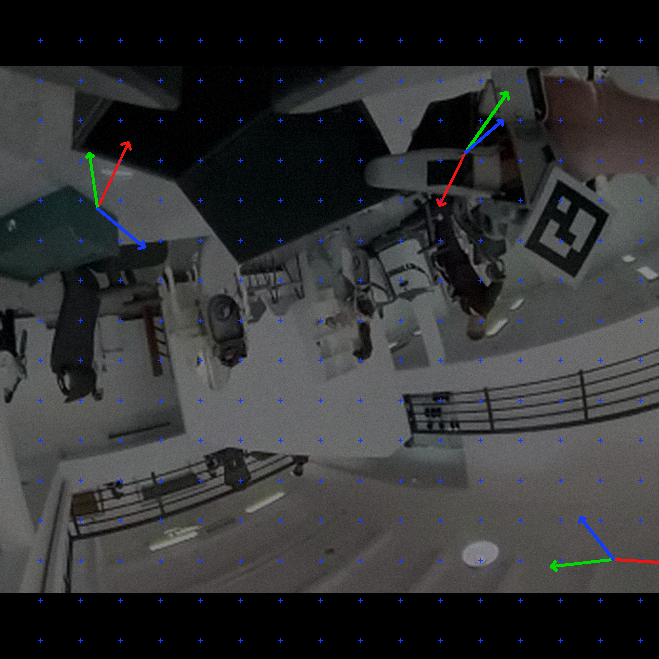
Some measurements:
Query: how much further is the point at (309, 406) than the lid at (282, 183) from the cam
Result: 4.06 m
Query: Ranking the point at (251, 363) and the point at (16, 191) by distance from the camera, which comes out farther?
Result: The point at (251, 363)
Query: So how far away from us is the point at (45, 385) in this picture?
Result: 3.41 m
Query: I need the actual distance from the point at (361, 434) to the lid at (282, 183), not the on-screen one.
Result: 4.98 m
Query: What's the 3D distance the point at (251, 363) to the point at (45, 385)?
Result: 3.67 m
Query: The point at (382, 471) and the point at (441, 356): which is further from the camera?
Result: The point at (382, 471)
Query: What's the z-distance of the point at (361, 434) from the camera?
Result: 4.85 m
